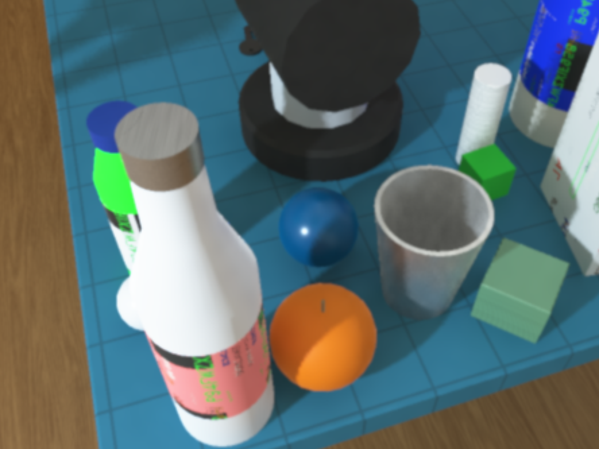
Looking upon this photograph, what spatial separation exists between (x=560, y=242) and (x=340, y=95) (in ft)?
0.65

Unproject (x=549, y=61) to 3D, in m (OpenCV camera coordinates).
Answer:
(0.192, -0.126, 0.509)

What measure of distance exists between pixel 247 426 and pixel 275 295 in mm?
105

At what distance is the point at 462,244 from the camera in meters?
0.45

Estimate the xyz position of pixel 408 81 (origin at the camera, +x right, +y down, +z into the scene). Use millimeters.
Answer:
(101, -132, 618)

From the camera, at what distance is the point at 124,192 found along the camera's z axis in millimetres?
399

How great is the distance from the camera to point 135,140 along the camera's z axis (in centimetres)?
24.2

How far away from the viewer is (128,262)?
46.0cm

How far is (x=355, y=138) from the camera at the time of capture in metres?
0.52

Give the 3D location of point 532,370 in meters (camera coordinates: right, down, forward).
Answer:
(0.156, 0.097, 0.441)

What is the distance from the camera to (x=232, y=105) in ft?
1.97

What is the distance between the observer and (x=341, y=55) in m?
0.46

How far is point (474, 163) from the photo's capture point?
1.669 feet

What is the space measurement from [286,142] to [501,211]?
176 mm

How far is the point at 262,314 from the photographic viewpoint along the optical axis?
34.0 cm
